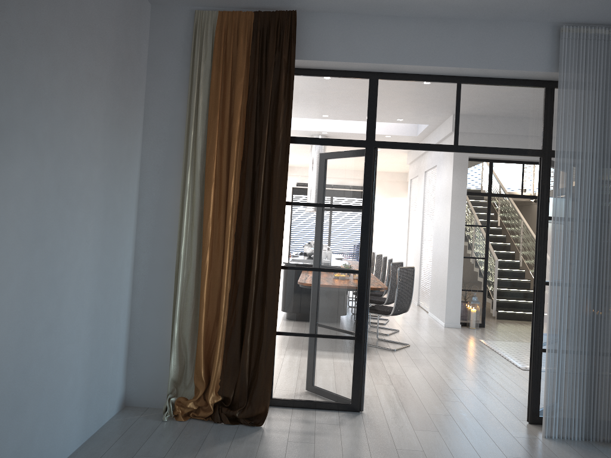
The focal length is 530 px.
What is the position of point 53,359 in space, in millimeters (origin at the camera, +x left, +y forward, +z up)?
(1366, 2867, -782)

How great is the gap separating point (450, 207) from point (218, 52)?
5.40m

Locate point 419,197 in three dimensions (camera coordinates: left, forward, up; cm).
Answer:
(-239, 1113, 38)

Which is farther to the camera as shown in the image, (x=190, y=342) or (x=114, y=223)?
(x=190, y=342)

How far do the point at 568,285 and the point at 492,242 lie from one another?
785 centimetres

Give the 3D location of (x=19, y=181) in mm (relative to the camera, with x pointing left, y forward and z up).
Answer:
(1325, 2454, 156)

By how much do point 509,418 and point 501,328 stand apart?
4.47 metres

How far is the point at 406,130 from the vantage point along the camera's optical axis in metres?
4.22

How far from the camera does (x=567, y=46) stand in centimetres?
395

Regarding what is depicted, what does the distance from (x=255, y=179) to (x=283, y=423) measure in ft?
5.90

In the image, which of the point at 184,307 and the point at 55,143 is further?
the point at 184,307

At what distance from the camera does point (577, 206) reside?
3896 millimetres

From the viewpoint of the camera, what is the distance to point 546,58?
157 inches

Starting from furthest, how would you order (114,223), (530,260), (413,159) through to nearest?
(413,159) > (530,260) > (114,223)

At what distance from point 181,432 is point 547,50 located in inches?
150

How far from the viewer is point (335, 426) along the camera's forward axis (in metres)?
3.84

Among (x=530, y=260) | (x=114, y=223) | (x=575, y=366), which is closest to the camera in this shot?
(x=114, y=223)

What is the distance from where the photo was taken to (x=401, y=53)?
13.2 ft

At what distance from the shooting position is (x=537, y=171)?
850cm

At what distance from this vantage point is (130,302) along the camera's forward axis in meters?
4.01

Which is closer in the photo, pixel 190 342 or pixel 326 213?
pixel 190 342

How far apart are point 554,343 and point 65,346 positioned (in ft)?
10.8

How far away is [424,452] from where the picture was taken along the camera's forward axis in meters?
3.47
